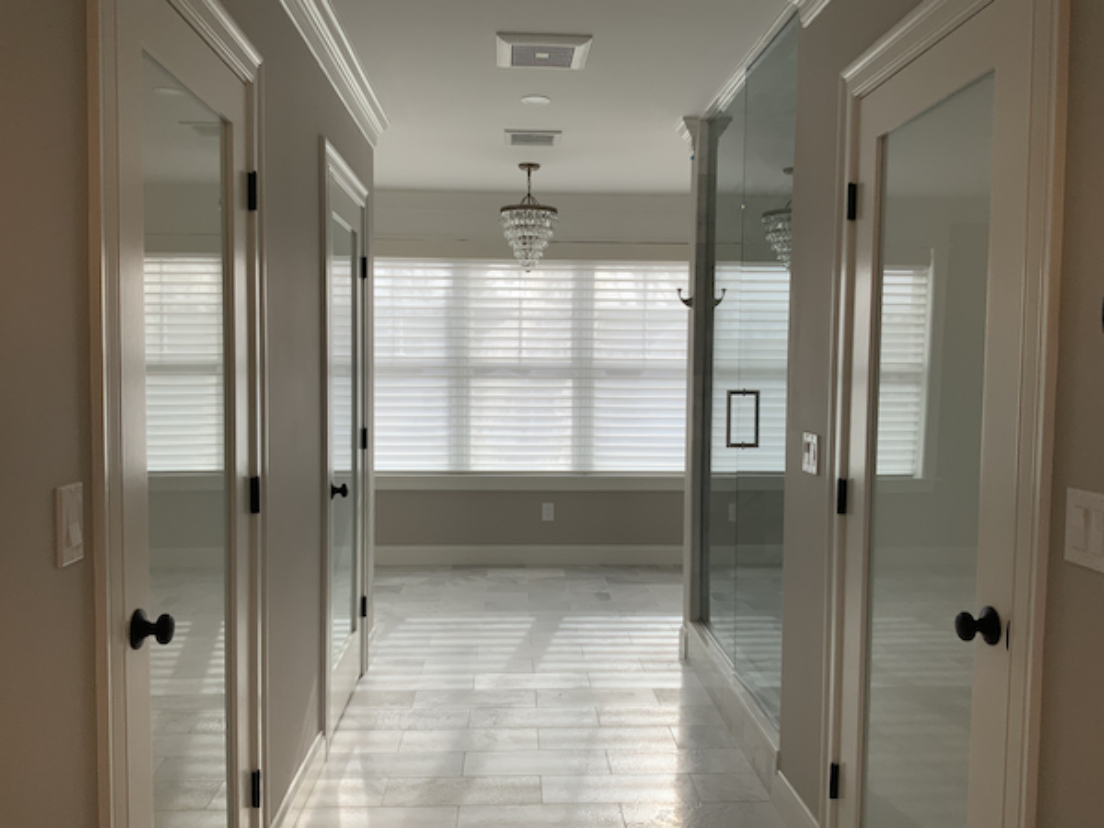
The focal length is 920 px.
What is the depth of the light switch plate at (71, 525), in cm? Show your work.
Edges: (68, 484), (70, 565)
Physical span ≈ 12.0 cm
Apparent span = √((70 - 68)² + (565 - 484)²) = 81 px
Depth = focal length × physical span / apparent span = 920 × 12.0 / 81 = 136.3 cm
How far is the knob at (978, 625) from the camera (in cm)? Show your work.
Edges: (954, 625), (1002, 625)
Physical span ≈ 8.6 cm
Apparent span = 1002 - 954 = 48 px
Depth = focal length × physical span / apparent span = 920 × 8.6 / 48 = 164.8 cm
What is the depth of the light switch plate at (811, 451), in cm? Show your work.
Edges: (810, 432), (809, 474)
Physical span ≈ 12.1 cm
Apparent span = √((810 - 809)² + (474 - 432)²) = 42 px
Depth = focal length × physical span / apparent span = 920 × 12.1 / 42 = 265.0 cm
